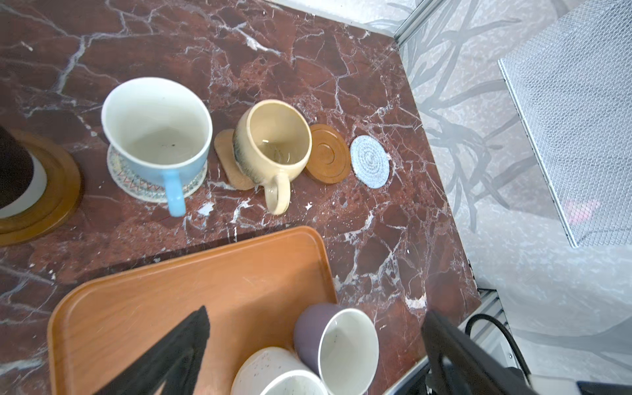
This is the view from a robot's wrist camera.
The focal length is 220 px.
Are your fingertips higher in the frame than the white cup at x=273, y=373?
Yep.
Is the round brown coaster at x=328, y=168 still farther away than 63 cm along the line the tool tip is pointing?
Nope.
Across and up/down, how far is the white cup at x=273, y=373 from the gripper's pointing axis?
Left 3.9 cm, down 15.4 cm.
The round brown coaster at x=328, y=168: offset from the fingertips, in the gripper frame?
Right 2.9 cm, down 5.0 cm, forward 32.3 cm.
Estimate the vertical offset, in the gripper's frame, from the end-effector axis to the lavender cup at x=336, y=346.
Down 24.4 cm.
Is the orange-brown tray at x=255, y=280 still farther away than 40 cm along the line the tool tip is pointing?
Nope.
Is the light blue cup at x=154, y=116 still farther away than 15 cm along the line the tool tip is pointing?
Yep.
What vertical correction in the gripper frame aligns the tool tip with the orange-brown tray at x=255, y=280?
Down 14.8 cm.
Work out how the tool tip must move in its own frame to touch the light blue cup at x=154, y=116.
Left 17.2 cm, up 5.3 cm, forward 19.5 cm.
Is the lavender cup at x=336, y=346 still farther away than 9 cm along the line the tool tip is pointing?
Yep.
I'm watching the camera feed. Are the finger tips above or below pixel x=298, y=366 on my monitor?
Above.
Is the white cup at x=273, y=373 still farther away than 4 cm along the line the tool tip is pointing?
Yep.
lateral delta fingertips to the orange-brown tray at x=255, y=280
Left 8.0 cm.
